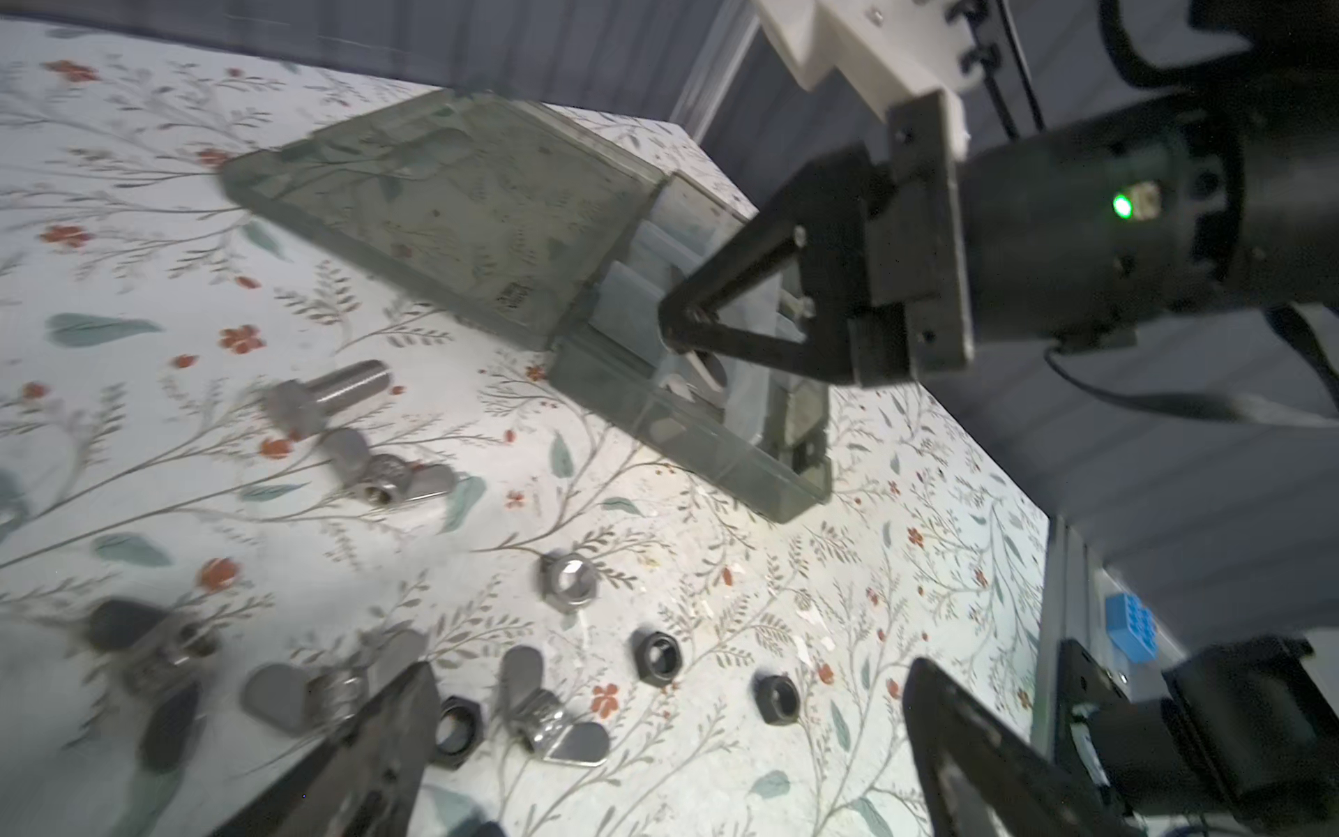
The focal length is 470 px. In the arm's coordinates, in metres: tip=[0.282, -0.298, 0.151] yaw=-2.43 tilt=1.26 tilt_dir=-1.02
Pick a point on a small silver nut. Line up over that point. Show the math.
Small silver nut: at (569, 573)
Going straight down, the gripper lands at: (509, 789)
Gap right in the image ≈ 0.010 m
Gap up in the image ≈ 0.082 m
Image right, in the arm's axes = (cos(yaw), sin(yaw)) = (cos(-2.43), sin(-2.43)) = (-0.757, -0.653)
Image up, in the arm's axes = (-sin(yaw), cos(yaw)) = (0.653, -0.757)
Move = gap right · image right + gap up · image up = 0.010 · (-0.757, -0.653) + 0.082 · (0.653, -0.757) = (0.046, -0.069) m
Target = tip + move = (0.282, -0.298) + (0.046, -0.069) = (0.328, -0.367) m
Length of the move = √(0.046² + (-0.069)²) = 0.083 m
Already lined up (within 0.02 m)? 0.083 ≥ 0.02, so no
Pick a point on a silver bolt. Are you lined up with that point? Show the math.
Silver bolt: at (300, 405)
Going straight down, the gripper lands at: (509, 789)
Gap right in the image ≈ -0.122 m
Gap up in the image ≈ 0.116 m
Image right, in the arm's axes = (cos(yaw), sin(yaw)) = (cos(-2.43), sin(-2.43)) = (-0.757, -0.653)
Image up, in the arm's axes = (-sin(yaw), cos(yaw)) = (0.653, -0.757)
Move = gap right · image right + gap up · image up = -0.122 · (-0.757, -0.653) + 0.116 · (0.653, -0.757) = (0.168, -0.008) m
Target = tip + move = (0.282, -0.298) + (0.168, -0.008) = (0.450, -0.306) m
Length of the move = √(0.168² + (-0.008)²) = 0.168 m
Lined up (within 0.02 m)? 0.168 ≥ 0.02, so no
